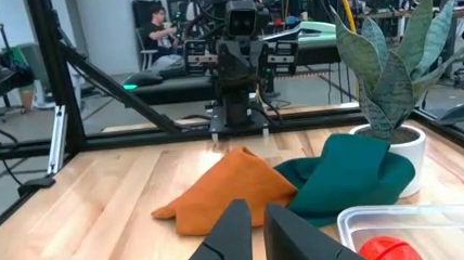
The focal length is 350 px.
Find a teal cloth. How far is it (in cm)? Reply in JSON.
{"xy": [358, 174], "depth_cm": 39.4}
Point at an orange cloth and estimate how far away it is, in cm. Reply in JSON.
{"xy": [240, 177], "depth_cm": 41.2}
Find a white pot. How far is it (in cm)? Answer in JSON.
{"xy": [411, 150], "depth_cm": 44.0}
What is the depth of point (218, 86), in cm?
75.1
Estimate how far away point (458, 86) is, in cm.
371.6
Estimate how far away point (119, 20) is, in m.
4.659
